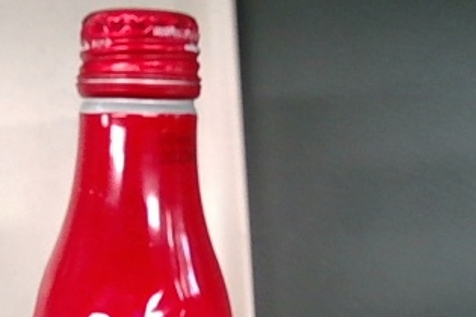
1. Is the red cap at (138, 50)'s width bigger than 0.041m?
No
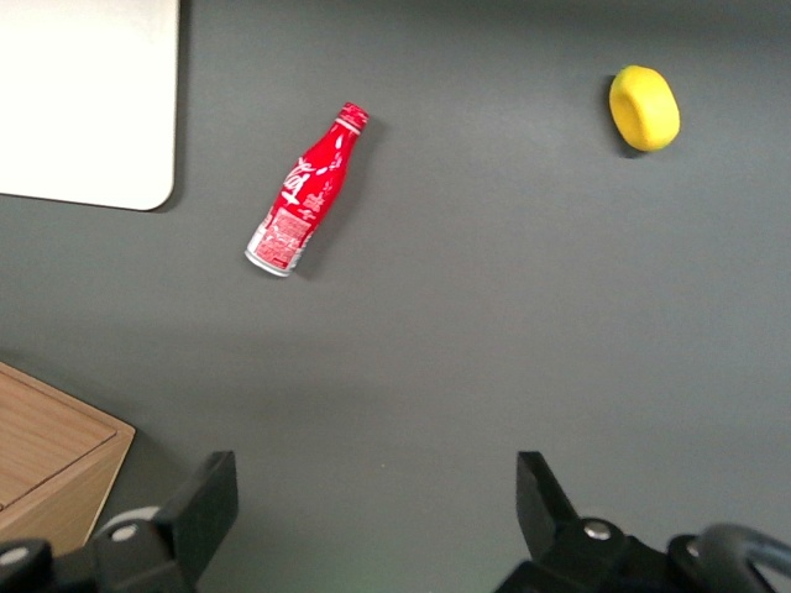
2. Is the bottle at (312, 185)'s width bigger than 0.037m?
Yes
